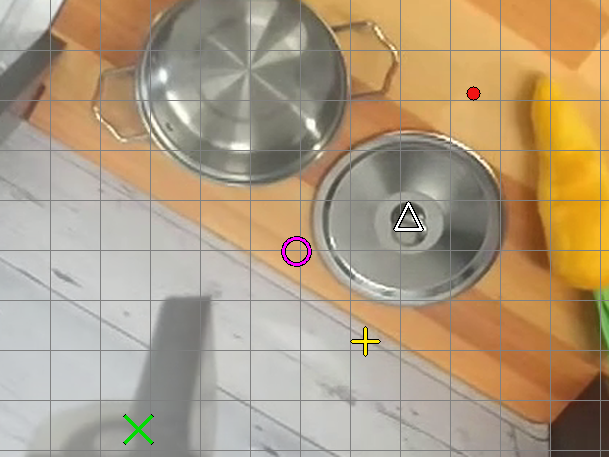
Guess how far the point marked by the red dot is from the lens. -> Around 51.0cm.
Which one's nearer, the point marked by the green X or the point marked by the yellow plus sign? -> The point marked by the green X.
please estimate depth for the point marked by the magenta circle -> Around 55.3cm.
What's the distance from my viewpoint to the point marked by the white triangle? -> Around 54.0cm.
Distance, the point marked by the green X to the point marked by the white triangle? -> Around 43.6cm.
